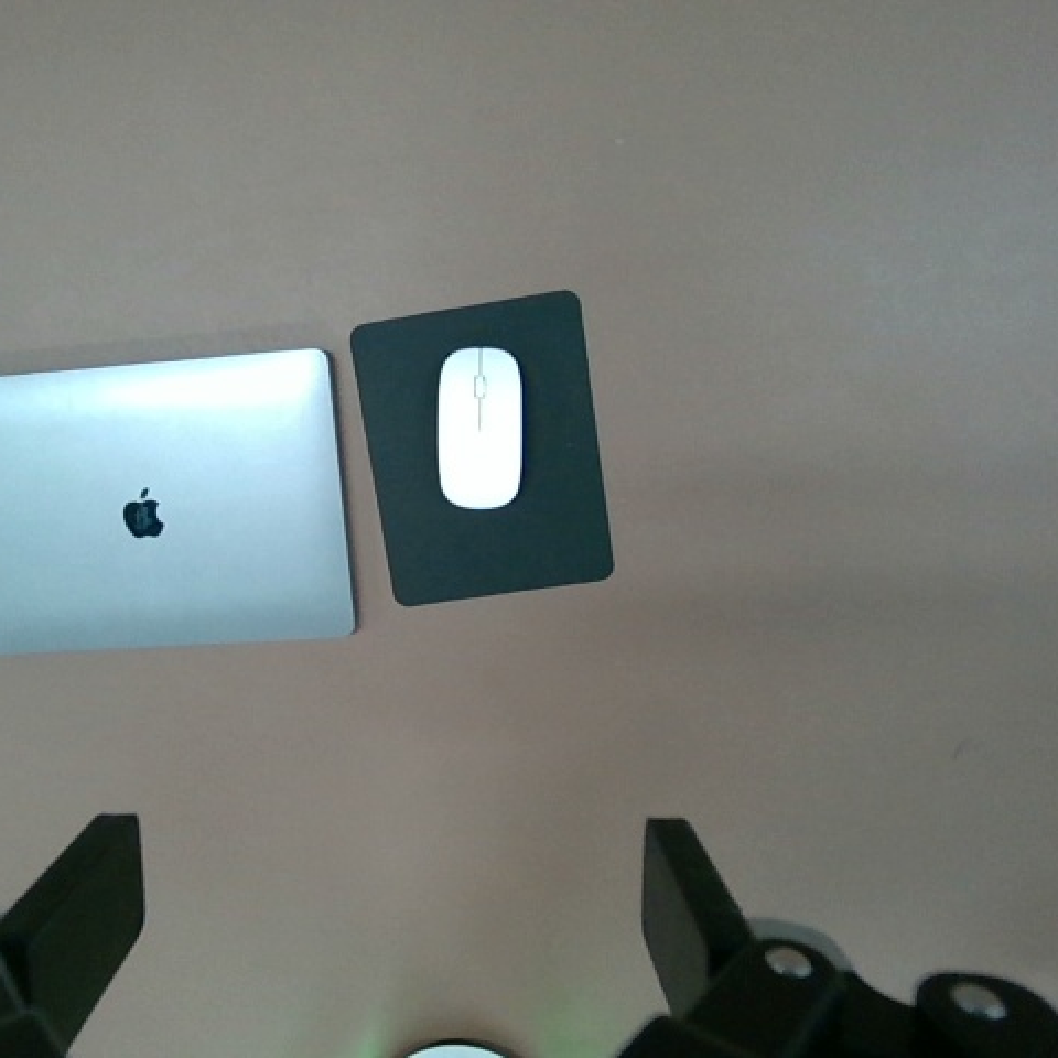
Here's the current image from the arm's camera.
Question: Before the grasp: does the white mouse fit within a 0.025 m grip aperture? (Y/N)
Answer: N

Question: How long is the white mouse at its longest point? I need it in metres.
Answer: 0.110 m

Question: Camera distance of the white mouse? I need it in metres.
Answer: 0.589 m

